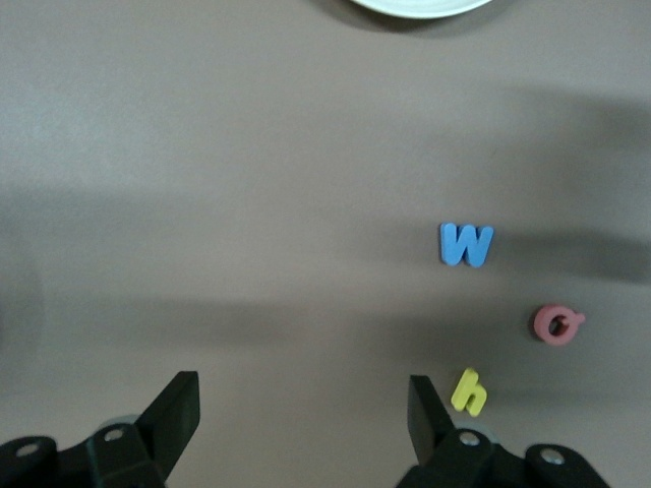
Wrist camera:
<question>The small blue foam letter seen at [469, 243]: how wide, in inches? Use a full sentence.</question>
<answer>The physical width of the small blue foam letter seen at [469, 243] comes out to 1.4 inches.</answer>
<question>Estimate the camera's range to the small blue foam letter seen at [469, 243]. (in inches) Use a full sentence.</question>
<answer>The distance between the lens and the small blue foam letter seen at [469, 243] is 11.7 inches.</answer>
